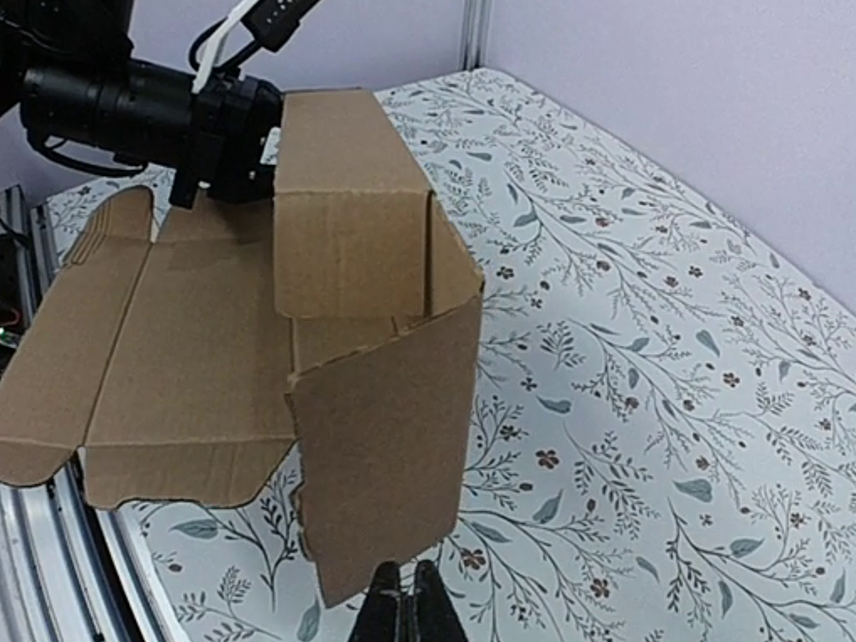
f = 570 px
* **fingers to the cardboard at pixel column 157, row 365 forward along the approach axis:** 14.2 cm
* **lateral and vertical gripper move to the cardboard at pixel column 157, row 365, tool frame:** left by 10.8 cm and down by 4.5 cm
